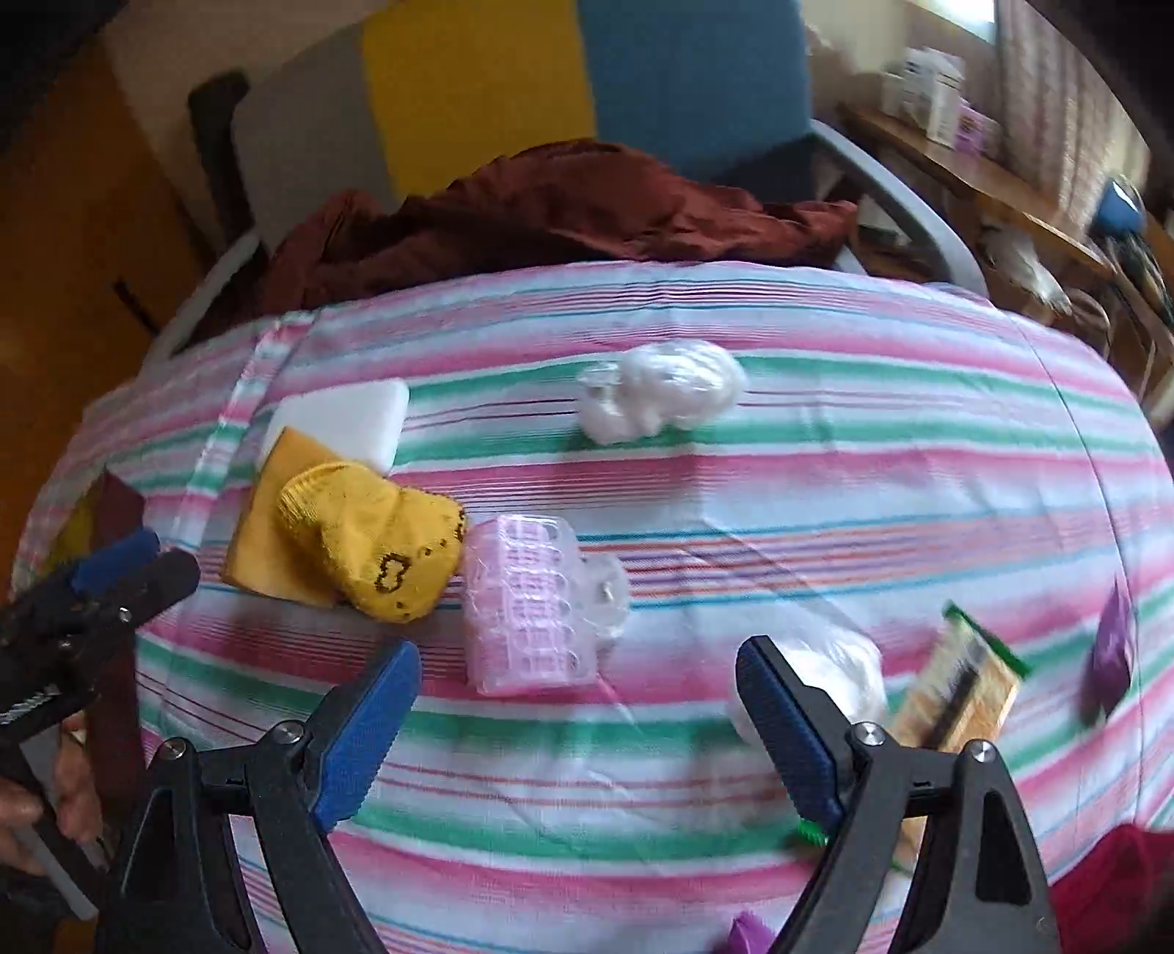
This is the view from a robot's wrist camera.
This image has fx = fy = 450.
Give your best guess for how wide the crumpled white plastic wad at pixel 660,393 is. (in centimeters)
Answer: 3.9 cm
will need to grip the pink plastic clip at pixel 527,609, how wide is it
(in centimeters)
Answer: 6.4 cm
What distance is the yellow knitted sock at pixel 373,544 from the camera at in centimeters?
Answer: 14.7 cm
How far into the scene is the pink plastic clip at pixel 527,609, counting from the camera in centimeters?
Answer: 15.4 cm
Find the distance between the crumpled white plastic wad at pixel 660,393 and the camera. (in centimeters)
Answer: 18.7 cm
